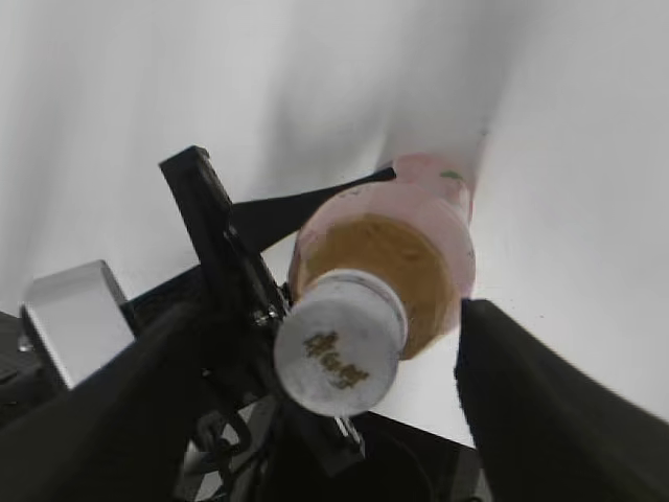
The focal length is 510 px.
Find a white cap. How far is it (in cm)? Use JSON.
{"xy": [342, 337], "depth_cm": 11.9}
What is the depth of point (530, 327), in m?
0.334
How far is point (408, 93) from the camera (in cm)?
31.9
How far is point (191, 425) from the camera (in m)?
0.112
